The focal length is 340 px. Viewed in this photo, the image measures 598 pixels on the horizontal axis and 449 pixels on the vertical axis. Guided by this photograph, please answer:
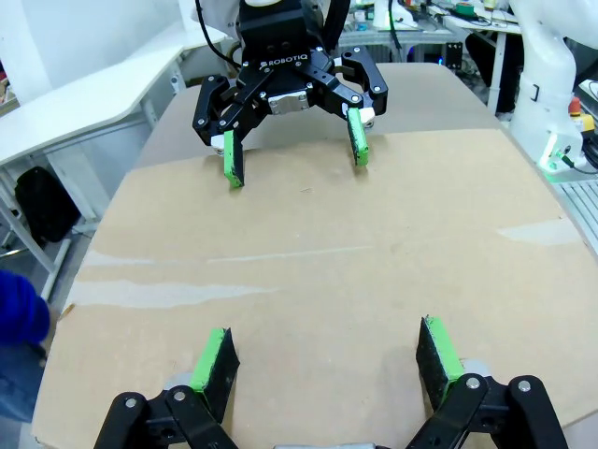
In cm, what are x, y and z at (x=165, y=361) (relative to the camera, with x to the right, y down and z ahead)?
(-6.6, 6.5, 15.0)

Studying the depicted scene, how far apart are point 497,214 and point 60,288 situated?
1953 mm

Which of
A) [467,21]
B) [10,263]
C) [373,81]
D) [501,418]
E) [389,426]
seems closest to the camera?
[501,418]

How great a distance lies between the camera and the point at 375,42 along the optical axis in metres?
1.35

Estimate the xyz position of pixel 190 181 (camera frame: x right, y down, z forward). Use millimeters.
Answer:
(-90, -40, 268)

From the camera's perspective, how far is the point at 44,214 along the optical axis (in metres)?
1.53

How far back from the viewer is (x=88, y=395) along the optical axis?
5.41 inches

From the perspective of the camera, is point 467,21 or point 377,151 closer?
point 377,151

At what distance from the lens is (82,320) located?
17.2 cm

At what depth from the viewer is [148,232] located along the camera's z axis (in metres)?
0.22

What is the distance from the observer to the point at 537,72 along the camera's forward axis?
17.96 inches

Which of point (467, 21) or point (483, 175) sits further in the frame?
point (467, 21)

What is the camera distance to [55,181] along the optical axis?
61.65 inches

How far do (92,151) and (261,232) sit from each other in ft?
5.75

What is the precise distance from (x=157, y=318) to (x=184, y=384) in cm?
8.0

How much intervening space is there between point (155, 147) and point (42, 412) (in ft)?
1.56

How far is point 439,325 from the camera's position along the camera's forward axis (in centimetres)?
12.1

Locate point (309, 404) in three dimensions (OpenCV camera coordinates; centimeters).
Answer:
(0.5, 7.4, 13.0)

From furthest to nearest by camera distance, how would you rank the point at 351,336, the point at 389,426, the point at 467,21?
the point at 467,21, the point at 351,336, the point at 389,426

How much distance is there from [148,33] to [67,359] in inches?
99.25

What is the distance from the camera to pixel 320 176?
0.809 feet

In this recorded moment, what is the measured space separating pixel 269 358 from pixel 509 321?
0.12 metres

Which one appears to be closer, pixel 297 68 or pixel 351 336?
pixel 351 336
